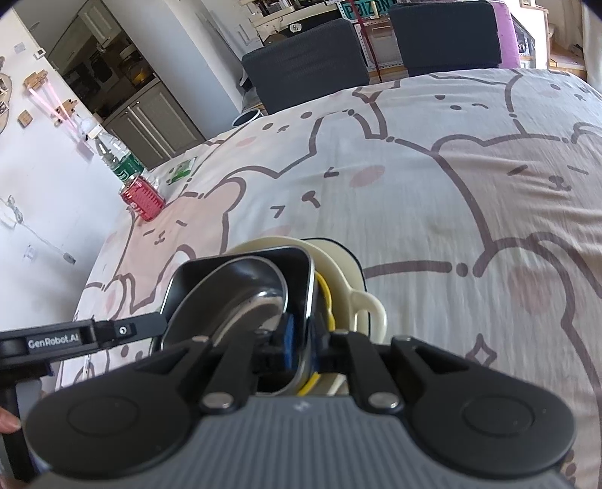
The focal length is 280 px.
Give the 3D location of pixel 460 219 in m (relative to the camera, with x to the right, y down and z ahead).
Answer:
(0.167, -0.038, 0.257)

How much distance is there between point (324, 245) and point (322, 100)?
1.334ft

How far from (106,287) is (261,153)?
412 millimetres

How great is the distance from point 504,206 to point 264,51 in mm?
845

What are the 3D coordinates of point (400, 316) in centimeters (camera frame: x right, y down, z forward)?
(8.8, 5.4, 23.3)

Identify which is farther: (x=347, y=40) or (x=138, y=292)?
(x=347, y=40)

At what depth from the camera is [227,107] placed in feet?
6.507

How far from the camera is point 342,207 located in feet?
1.087

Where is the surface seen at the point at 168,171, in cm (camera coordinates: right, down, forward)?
(-33.8, -21.3, 63.6)

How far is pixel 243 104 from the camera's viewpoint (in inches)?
82.44

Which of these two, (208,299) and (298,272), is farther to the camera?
(208,299)

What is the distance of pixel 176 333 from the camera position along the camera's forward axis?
0.604ft

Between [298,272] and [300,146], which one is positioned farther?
[300,146]

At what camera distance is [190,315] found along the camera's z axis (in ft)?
0.635

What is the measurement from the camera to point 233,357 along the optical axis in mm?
75

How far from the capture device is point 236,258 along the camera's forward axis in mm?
195

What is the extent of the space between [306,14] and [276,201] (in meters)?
1.851

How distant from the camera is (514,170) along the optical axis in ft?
0.834

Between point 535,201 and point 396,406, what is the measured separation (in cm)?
30.7

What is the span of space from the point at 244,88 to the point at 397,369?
2.501 metres

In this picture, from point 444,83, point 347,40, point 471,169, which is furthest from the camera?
point 347,40

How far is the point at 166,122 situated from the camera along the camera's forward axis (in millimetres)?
2118

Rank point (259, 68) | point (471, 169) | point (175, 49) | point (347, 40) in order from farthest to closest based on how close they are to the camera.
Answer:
point (175, 49) → point (259, 68) → point (347, 40) → point (471, 169)
